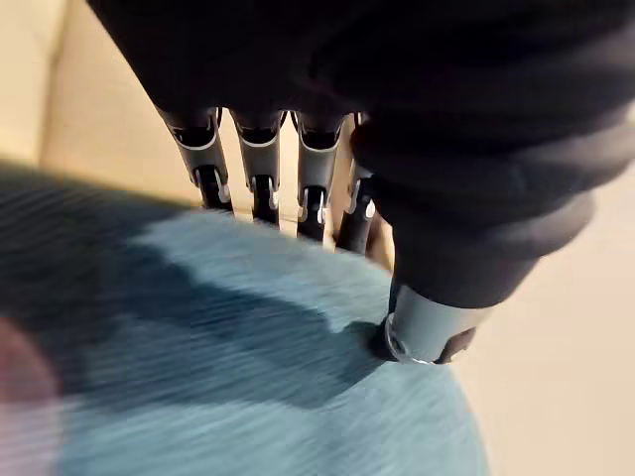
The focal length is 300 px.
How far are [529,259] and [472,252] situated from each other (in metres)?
0.014

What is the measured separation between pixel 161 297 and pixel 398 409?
3.70 inches

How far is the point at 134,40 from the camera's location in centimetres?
7.0

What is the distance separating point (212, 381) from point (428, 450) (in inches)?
3.52

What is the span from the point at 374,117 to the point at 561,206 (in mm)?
44

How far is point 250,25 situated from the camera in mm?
62

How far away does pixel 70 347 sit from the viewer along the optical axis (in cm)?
7.6

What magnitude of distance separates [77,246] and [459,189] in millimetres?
104

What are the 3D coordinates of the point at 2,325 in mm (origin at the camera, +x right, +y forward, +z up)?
(-77, 71, -19)

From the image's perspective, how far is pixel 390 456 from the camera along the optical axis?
4.06 inches

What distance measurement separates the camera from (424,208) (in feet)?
0.237

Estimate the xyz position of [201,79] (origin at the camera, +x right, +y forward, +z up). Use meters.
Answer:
(-0.033, 0.080, 0.045)

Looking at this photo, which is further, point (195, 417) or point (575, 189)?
point (195, 417)

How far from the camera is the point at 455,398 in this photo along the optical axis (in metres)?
0.139

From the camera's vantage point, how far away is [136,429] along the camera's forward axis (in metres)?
0.074

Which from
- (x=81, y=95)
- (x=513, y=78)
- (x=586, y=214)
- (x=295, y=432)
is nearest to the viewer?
(x=513, y=78)

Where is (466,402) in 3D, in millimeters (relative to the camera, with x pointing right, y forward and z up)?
(69, 146, -75)

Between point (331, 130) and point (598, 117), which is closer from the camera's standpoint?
point (598, 117)

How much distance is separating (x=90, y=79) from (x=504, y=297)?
232 mm

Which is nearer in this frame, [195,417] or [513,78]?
[513,78]

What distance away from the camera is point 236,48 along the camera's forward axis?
0.068 metres

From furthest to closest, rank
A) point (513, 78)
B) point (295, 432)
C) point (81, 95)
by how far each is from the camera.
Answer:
point (81, 95) → point (295, 432) → point (513, 78)

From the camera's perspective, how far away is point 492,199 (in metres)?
0.062
